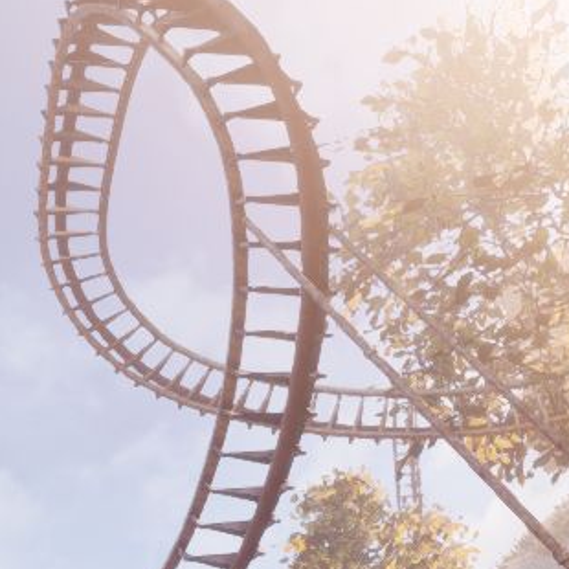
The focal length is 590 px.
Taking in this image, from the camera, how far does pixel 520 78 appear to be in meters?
21.7

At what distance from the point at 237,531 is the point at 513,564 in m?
58.9

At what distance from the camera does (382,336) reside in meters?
22.5

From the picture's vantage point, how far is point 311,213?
1157 cm

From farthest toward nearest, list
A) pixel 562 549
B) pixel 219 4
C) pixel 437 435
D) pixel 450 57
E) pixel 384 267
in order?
pixel 384 267
pixel 450 57
pixel 437 435
pixel 219 4
pixel 562 549

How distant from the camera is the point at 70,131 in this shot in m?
20.7

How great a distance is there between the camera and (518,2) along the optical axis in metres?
23.2

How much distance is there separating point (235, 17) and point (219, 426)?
7830mm

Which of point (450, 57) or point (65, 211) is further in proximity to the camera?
point (65, 211)

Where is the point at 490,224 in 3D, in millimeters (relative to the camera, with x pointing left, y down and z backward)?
(-6932, -1865, -19691)

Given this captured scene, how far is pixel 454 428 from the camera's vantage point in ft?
58.1

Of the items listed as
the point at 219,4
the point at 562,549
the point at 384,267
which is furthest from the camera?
the point at 384,267

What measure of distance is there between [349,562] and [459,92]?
2613 centimetres

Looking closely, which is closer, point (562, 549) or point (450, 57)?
point (562, 549)

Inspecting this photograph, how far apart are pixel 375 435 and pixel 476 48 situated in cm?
1300

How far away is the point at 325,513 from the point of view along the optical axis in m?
30.9

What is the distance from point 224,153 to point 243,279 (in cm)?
232

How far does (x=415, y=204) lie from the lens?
45.3 ft

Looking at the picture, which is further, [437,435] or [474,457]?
[437,435]

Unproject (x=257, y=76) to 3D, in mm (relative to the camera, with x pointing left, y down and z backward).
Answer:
(407, -3800, -12414)

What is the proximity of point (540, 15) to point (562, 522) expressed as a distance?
176 feet

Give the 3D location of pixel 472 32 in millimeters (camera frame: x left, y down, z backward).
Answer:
(-5740, -7282, -18915)

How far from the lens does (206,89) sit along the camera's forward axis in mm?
12055
